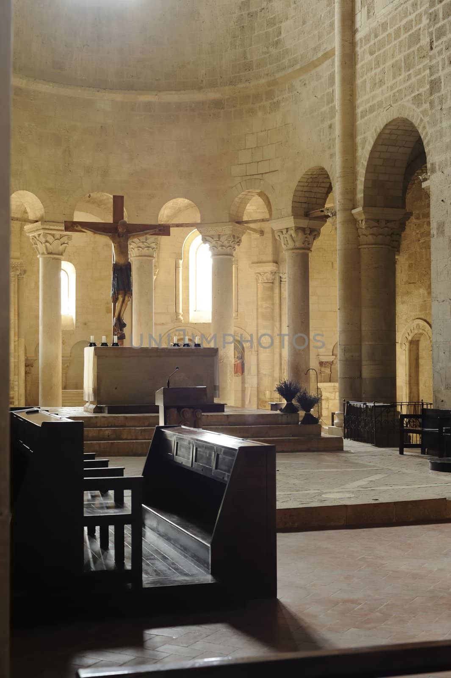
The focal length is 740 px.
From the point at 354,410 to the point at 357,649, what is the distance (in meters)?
13.5

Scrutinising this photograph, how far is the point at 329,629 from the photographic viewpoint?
4.06 meters

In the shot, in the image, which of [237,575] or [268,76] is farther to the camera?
[268,76]

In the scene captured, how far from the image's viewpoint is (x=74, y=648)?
372 centimetres

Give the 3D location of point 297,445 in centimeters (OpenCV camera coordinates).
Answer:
(122, 179, 1254)

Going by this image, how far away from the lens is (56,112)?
18.8m

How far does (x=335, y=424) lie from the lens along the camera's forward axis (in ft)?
52.5

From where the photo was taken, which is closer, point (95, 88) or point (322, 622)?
point (322, 622)

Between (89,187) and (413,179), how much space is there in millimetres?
8551

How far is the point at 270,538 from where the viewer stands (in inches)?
182

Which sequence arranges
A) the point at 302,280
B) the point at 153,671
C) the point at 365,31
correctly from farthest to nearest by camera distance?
the point at 302,280
the point at 365,31
the point at 153,671

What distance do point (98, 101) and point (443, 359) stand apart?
39.6ft

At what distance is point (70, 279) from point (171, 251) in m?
3.75

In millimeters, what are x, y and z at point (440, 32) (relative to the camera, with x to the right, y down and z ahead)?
(3393, -4842, 11734)

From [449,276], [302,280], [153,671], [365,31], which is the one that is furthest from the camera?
[302,280]

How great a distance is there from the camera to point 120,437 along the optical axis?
12.4 m

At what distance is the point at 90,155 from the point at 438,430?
1204 cm

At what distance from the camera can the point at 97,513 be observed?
190 inches

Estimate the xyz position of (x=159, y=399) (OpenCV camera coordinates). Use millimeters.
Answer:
(-963, 879, 10820)

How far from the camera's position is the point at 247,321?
24.7m

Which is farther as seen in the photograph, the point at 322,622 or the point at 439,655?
the point at 322,622

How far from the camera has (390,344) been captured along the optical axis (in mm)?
15617

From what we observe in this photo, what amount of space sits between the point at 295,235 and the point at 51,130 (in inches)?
265
